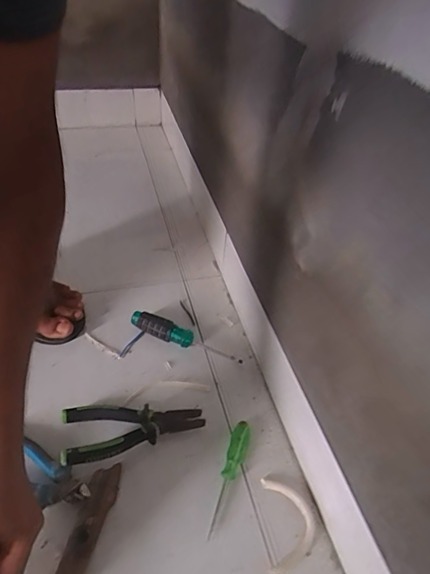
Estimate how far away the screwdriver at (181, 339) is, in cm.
65.5
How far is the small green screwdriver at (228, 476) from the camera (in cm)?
51.1
